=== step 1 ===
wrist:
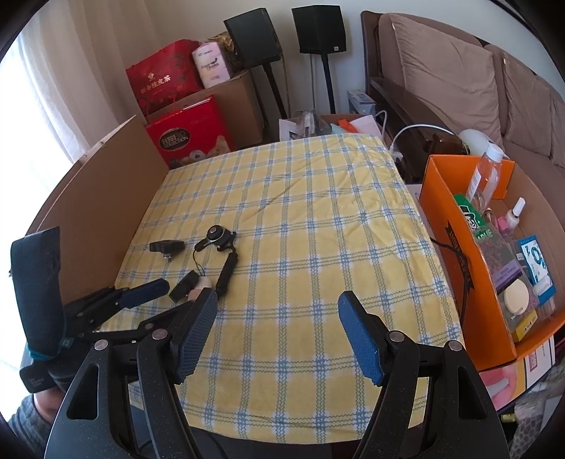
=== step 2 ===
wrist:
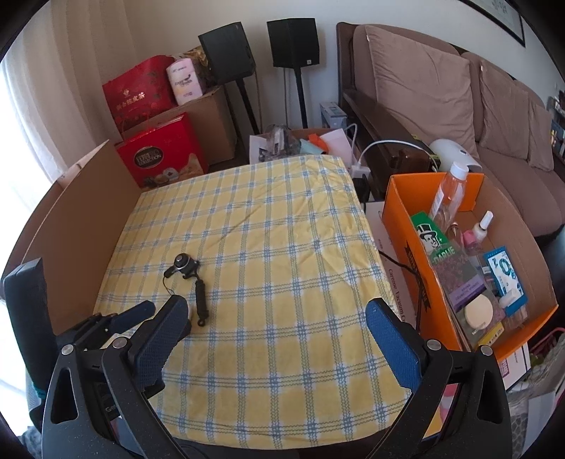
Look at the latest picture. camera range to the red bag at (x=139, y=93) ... 19.4 inches
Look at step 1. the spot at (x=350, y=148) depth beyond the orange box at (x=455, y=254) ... 4.0 inches
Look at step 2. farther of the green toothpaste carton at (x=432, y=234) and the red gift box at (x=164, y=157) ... The red gift box
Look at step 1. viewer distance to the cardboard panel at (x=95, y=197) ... 8.7 inches
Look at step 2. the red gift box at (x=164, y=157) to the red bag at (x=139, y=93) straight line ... 9.9 inches
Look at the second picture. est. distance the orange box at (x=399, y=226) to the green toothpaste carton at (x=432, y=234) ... 2.3 inches
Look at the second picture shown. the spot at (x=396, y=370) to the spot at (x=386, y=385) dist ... 4.3 inches
